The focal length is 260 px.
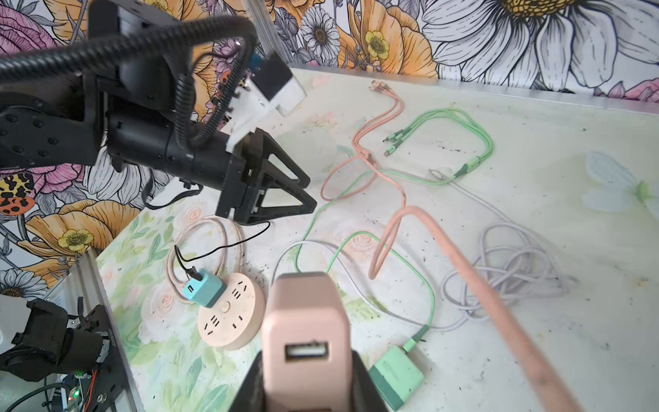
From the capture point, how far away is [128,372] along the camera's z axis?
0.383 metres

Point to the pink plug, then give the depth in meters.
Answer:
(306, 324), 0.071 meters

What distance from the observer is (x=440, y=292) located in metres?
0.314

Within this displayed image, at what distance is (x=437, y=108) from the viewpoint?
481mm

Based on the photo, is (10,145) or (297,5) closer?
(10,145)

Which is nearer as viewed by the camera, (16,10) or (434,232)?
(434,232)

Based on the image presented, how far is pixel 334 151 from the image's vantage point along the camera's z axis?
50.8 centimetres

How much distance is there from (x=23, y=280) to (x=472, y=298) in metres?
0.898

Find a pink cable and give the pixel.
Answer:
(504,316)

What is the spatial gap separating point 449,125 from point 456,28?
0.158m

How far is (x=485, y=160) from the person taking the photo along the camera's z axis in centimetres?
39.8

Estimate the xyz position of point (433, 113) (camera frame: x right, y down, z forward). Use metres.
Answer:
(0.180, -0.150, 0.478)

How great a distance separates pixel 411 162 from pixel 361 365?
39.3 cm

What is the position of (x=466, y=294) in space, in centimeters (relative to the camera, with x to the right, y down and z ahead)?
(15.7, 9.7, 30.9)

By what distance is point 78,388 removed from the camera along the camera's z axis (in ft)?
1.254

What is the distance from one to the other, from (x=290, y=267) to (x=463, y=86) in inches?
17.44

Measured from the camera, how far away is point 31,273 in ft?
1.746

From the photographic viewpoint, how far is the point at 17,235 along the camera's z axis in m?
0.498

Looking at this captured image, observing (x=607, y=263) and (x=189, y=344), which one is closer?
(x=607, y=263)
